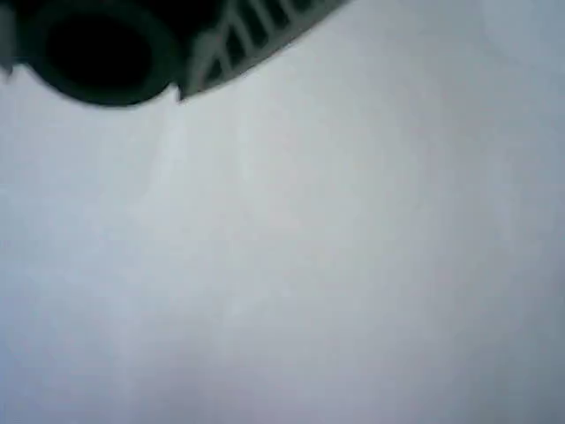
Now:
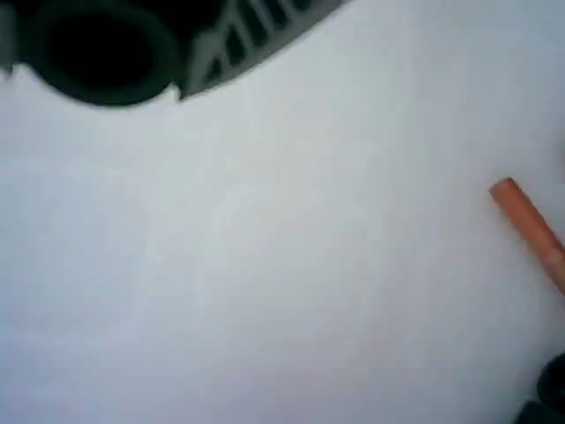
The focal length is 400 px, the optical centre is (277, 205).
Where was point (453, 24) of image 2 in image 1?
out of view
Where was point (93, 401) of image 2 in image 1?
[87, 343]
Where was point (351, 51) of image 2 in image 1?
out of view
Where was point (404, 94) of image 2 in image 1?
out of view
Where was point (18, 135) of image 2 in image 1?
out of view
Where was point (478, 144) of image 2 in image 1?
out of view
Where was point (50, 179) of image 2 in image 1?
out of view
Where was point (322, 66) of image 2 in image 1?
out of view
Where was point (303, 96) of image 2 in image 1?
out of view
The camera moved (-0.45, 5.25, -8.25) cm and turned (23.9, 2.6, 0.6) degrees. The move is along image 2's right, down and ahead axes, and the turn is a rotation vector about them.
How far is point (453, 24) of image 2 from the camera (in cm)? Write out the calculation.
Same point in image 1: out of view, so can't triangulate
Estimated depth: about 27.0 cm
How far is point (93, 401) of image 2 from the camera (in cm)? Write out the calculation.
Same point in image 1: (87, 343)
Lens distortion: small
Without the rotation = (87, 343) rotated by (-23.9, -2.6, -0.6) degrees = (6, 589)
Shift in y = 589 - 401 = 188 px
Pixels from centre = 589 - 205 = 384 px
Depth = (focal length * move down - pixels from centre * move ahead) / shift = (400 * 5.25 - 384 * (-8.25)) / 188 = (2100 - (-3168)) / 188 = 5268 / 188 = 28.0 cm
